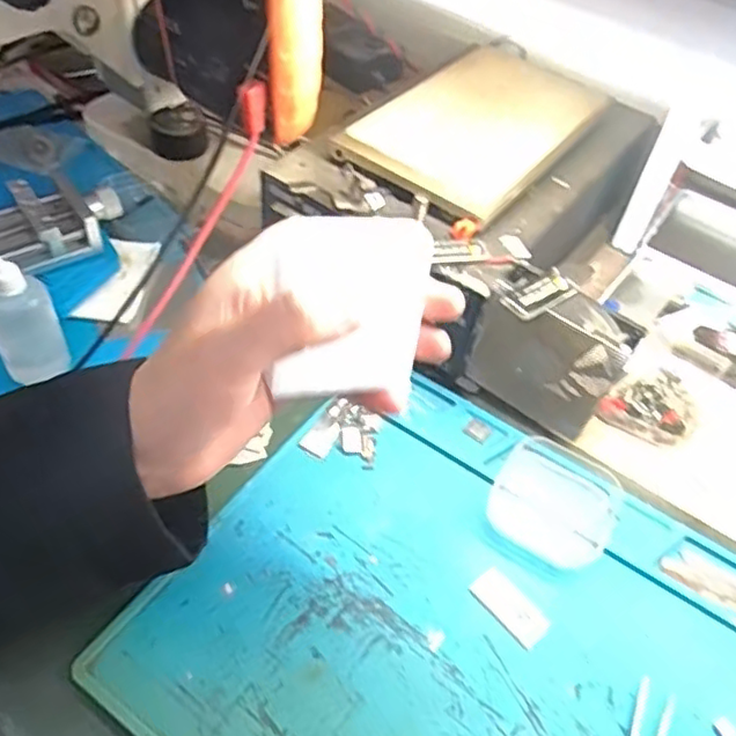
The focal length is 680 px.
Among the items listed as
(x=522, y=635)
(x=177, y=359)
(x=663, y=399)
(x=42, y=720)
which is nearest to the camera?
(x=177, y=359)

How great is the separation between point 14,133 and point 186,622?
43.8cm

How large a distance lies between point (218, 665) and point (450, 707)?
0.358 feet

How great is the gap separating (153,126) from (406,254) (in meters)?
0.328

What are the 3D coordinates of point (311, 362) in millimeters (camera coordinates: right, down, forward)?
(-23, -2, 282)

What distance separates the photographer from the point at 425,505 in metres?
0.379

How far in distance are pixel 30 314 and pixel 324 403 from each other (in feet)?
0.571

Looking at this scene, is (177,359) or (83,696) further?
(83,696)

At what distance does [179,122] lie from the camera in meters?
0.516

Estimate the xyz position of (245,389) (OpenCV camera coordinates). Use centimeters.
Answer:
(-4.5, 0.8, 25.2)

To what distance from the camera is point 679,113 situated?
451 mm

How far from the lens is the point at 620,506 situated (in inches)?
14.97

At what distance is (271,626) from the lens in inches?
13.00

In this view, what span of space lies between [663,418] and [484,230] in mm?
165

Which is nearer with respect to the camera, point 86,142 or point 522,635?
point 522,635

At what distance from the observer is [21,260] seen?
0.426 meters

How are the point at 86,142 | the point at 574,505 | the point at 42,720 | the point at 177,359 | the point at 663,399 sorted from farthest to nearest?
the point at 86,142, the point at 663,399, the point at 574,505, the point at 42,720, the point at 177,359

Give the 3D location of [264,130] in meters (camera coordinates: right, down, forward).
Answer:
(-0.053, -0.121, 0.348)

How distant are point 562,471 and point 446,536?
79mm

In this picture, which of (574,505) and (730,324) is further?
(730,324)

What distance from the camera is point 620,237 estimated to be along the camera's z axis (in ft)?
1.745

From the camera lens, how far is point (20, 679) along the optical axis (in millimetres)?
306

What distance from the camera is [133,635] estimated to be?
0.321 m
